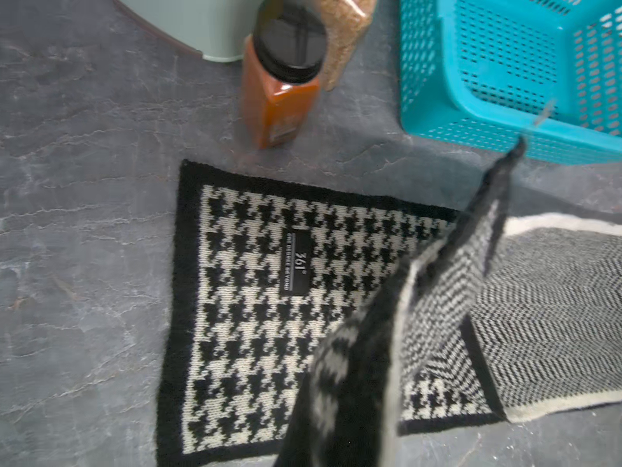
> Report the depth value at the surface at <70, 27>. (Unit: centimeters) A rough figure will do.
Looks like 21 cm.
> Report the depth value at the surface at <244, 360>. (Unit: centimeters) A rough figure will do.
Looks like 22 cm.
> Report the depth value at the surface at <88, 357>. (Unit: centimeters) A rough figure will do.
Looks like 19 cm.
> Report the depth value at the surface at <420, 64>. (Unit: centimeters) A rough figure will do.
Looks like 23 cm.
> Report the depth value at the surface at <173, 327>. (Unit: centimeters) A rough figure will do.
Looks like 21 cm.
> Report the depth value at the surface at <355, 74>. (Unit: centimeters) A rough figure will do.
Looks like 27 cm.
